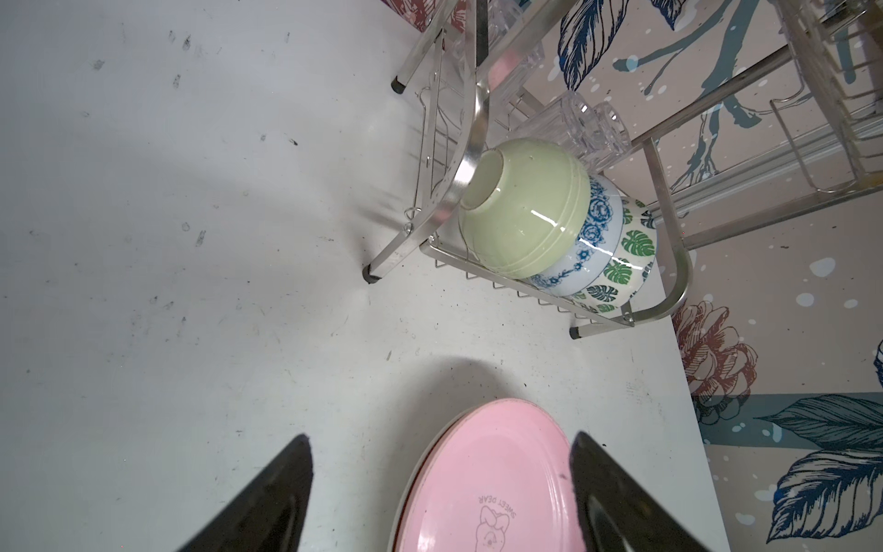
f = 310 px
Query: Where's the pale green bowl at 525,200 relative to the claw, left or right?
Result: right
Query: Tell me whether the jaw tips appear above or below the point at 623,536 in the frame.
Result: Above
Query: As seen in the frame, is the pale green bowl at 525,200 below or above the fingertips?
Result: Above
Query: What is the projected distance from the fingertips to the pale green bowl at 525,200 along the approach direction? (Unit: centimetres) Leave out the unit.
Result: 16.0
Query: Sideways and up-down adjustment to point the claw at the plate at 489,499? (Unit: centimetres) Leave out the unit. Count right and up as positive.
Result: [4.2, -18.5]
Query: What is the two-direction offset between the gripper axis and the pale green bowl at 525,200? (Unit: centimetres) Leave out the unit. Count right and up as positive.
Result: [6.5, 2.8]
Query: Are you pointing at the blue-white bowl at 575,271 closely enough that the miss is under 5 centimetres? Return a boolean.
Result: False
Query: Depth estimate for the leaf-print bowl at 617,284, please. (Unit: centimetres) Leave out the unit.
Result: 29.2
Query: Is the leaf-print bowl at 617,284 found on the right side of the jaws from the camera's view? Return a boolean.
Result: True
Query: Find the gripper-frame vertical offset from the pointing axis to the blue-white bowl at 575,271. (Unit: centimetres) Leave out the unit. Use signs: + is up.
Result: -3.3
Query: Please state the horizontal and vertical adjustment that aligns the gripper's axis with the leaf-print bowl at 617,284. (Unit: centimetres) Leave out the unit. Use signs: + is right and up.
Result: [17.1, -5.5]
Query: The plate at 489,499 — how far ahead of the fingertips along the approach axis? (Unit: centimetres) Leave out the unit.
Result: 8.7
